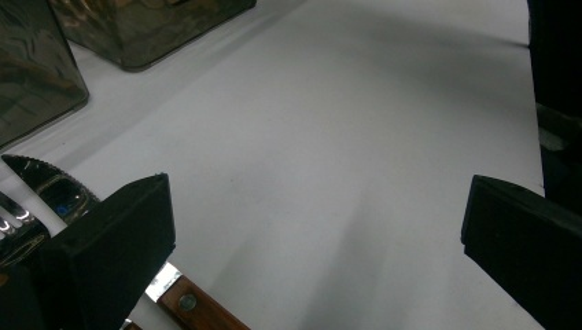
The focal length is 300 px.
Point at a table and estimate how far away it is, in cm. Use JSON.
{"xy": [330, 124], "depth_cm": 19.3}
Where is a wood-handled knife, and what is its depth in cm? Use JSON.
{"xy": [192, 307], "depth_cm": 10.8}
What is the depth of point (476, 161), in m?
0.195
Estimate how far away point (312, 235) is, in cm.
14.2
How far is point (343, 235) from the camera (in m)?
0.145
